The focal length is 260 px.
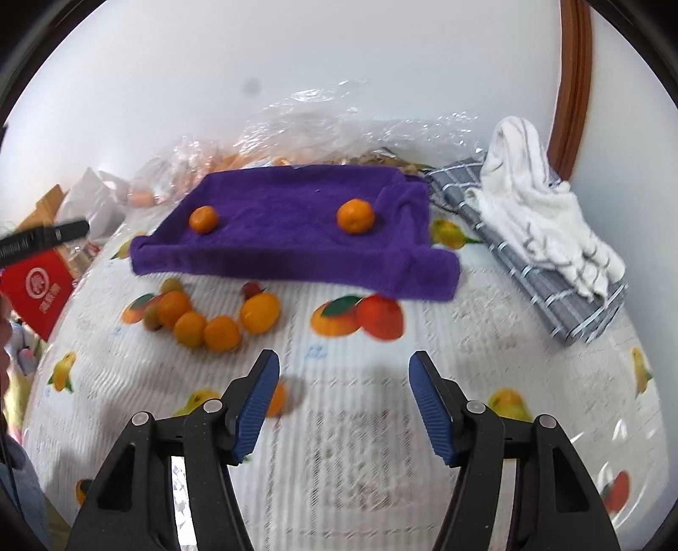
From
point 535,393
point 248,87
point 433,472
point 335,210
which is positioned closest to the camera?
point 433,472

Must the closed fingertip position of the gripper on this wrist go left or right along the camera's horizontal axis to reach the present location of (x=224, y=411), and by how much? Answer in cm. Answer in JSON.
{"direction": "left", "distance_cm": 3.9}

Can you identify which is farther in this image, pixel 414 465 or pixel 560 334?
pixel 560 334

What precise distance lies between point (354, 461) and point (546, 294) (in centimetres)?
23.8

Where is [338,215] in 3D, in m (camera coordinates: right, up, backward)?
(-0.006, 0.083, -0.293)

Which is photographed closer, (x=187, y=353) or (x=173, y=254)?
(x=187, y=353)

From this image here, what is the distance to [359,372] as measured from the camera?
0.654ft

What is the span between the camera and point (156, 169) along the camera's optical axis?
377 mm

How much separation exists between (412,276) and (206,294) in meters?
0.22

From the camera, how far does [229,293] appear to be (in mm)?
258

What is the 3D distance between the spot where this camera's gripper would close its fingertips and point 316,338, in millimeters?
96

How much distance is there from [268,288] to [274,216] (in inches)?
5.11

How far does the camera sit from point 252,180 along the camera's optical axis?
0.39 metres

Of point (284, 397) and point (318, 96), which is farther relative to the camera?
point (318, 96)

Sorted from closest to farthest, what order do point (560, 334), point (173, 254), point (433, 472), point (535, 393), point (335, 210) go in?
point (433, 472) → point (535, 393) → point (560, 334) → point (173, 254) → point (335, 210)

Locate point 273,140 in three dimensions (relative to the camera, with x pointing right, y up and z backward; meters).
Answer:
(-0.126, 0.264, -0.402)

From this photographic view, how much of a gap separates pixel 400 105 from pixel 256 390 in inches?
20.25

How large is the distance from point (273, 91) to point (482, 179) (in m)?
0.41

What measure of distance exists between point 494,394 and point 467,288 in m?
0.12

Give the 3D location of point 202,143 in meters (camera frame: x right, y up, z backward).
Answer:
(-0.278, 0.285, -0.400)

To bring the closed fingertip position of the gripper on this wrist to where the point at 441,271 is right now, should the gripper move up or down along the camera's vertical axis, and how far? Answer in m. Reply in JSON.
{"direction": "up", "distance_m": 0.052}

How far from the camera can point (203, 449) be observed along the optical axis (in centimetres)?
5.3

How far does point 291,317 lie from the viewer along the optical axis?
237 mm

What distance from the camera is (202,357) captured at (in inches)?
8.19

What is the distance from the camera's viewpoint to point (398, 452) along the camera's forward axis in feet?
0.51

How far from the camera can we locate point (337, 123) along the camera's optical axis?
1.258ft

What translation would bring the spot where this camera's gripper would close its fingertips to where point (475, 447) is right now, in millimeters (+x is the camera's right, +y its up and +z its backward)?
(34, -6, 75)
